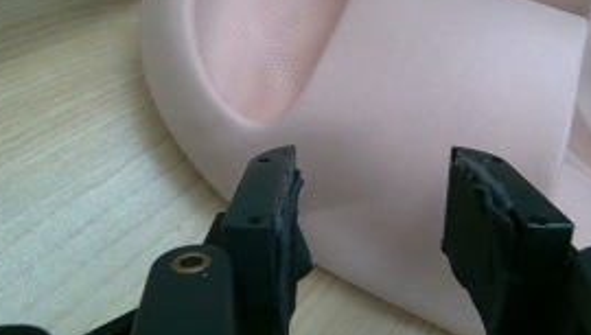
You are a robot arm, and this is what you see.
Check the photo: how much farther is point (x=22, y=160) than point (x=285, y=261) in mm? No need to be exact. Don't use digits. sixty-five millimetres
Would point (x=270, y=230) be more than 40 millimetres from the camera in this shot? yes
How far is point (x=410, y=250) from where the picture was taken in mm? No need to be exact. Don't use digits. one hundred fifty-three millimetres
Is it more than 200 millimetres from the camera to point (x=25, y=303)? no
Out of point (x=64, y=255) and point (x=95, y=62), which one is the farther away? point (x=95, y=62)
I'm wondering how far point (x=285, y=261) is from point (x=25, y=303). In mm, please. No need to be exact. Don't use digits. ninety-two millimetres
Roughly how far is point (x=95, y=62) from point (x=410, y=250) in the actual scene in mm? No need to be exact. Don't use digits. one hundred twenty-five millimetres
